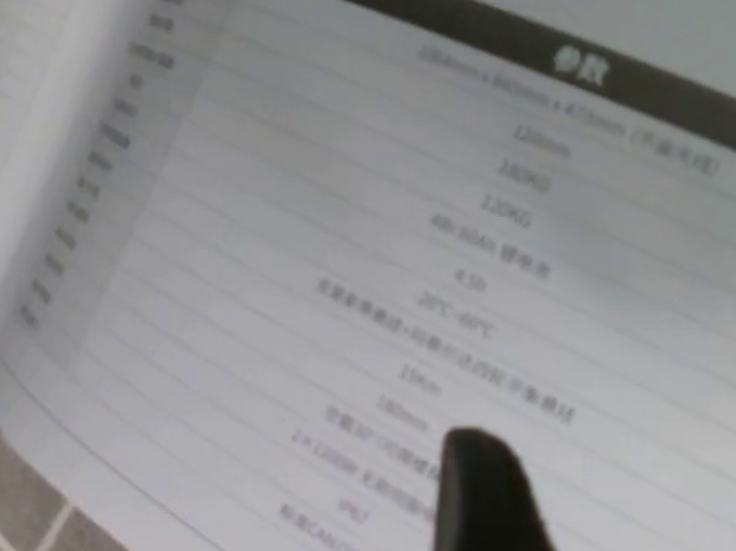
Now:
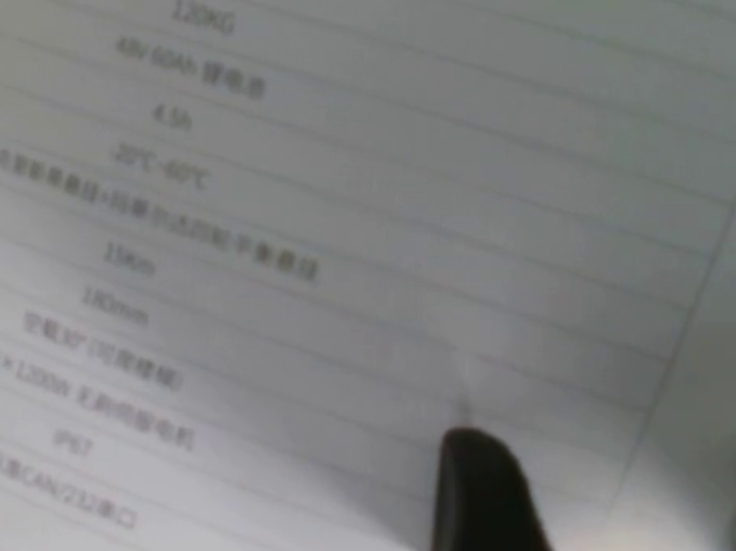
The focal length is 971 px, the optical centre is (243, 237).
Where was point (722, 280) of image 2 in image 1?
out of view
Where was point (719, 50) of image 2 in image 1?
out of view
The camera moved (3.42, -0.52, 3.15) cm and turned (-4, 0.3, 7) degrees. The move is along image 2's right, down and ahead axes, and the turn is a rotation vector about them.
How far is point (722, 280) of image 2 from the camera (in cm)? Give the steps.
In image 1: out of view, so can't triangulate
Estimated depth: about 12.5 cm
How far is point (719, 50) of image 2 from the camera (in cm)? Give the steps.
In image 1: out of view, so can't triangulate
Estimated depth: about 12.3 cm
